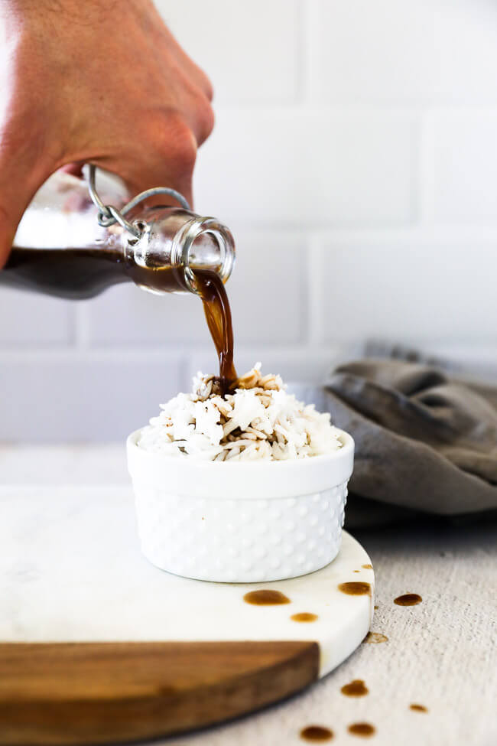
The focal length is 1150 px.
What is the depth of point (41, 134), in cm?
47.8
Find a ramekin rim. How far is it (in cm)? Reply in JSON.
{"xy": [245, 464], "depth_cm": 43.8}
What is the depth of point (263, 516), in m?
0.44
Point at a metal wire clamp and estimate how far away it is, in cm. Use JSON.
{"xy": [118, 215], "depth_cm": 47.9}
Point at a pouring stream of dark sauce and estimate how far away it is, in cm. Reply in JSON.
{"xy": [218, 323], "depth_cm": 48.9}
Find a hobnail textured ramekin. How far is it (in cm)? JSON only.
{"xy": [240, 514], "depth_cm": 44.1}
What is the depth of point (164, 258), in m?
0.48
